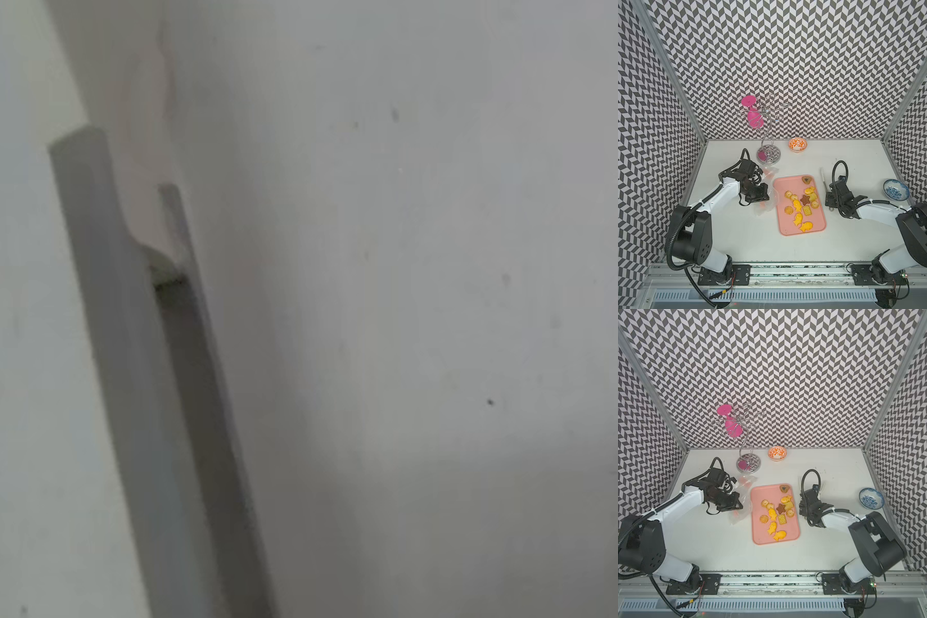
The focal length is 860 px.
In camera coordinates, the point at (361, 216) has a depth of 13.3 centimetres.
The depth at the point at (40, 377) is 13.5 centimetres.
The Euclidean distance from the point at (254, 334) to the point at (7, 410) measures 3.6 centimetres.
The distance between the lens and the point at (254, 334) is 13.1 centimetres.
The point at (309, 431) lies at roughly 12.4 centimetres from the camera.
Relative to the camera, the point at (561, 180) sits at a depth of 12.7 centimetres.
From where the picture was taken, the point at (7, 410) is about 13.5 centimetres away.
The point at (525, 564) sits 11.1 centimetres from the camera.
